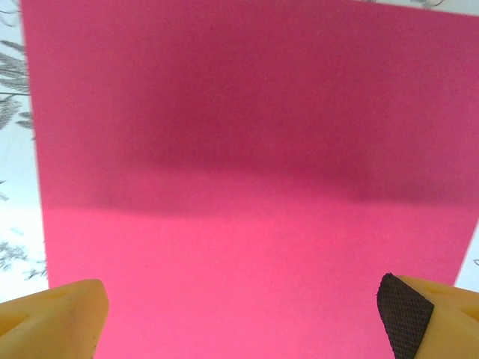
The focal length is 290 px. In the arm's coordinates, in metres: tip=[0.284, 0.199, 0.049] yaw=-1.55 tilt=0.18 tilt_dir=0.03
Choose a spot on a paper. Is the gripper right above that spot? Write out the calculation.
Paper: at (247, 202)
Spot straight below the gripper: (244, 238)
Gap right in the picture ≈ 0.002 m
Gap up in the picture ≈ 0.017 m
Picture right, in the arm's axes = (cos(yaw), sin(yaw)) = (cos(-1.55), sin(-1.55)) = (0.021, -1.000)
Picture up, in the arm's axes = (-sin(yaw), cos(yaw)) = (1.000, 0.021)
Move = gap right · picture right + gap up · picture up = 0.002 · (0.021, -1.000) + 0.017 · (1.000, 0.021) = (0.017, -0.002) m
Goal = tip + move = (0.284, 0.199) + (0.017, -0.002) = (0.301, 0.197) m
Length of the move = √(0.017² + (-0.002)²) = 0.017 m
Lined up (within 0.02 m)? 0.017 < 0.02, so yes
